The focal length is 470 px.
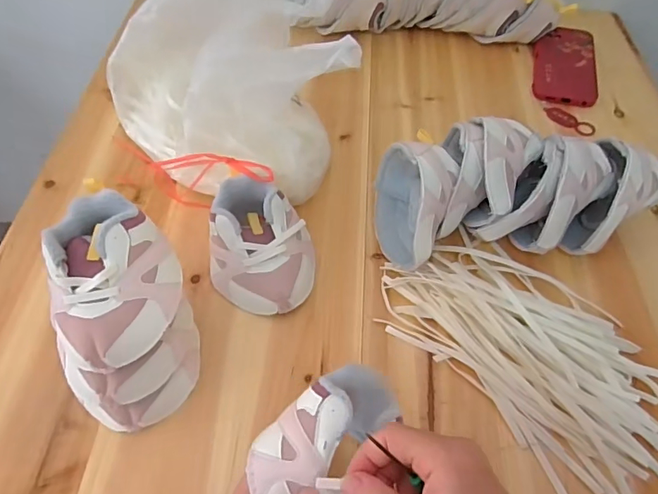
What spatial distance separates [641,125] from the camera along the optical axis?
1.956 ft

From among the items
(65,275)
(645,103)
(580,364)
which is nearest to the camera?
(65,275)

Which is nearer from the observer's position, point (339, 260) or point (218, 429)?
point (218, 429)

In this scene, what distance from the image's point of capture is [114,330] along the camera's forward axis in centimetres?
34.6

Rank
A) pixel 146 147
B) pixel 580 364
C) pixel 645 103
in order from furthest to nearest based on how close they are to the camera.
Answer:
pixel 645 103 → pixel 146 147 → pixel 580 364

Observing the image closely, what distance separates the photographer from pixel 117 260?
354 mm

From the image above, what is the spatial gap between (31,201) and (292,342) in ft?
1.14

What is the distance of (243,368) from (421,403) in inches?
6.30

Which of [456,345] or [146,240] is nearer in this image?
[146,240]

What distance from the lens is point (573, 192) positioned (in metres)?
0.43

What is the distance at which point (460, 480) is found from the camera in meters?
0.24

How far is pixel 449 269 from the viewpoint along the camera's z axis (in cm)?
45.3

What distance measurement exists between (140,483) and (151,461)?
0.02m

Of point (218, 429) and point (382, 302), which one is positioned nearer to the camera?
point (218, 429)

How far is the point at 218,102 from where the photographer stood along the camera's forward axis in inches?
18.15

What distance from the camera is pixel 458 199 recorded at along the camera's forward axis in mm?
444

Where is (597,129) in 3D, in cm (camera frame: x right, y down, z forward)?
(33.6, -14.7, 58.7)

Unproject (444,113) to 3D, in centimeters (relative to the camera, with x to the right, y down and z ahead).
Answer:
(14.9, -17.2, 60.4)

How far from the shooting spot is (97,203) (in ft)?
1.22

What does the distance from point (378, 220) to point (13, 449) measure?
0.39m

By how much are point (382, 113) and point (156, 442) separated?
456 mm

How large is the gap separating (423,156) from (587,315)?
0.21m

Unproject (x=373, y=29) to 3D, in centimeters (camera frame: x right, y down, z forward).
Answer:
(6.5, -32.3, 69.7)
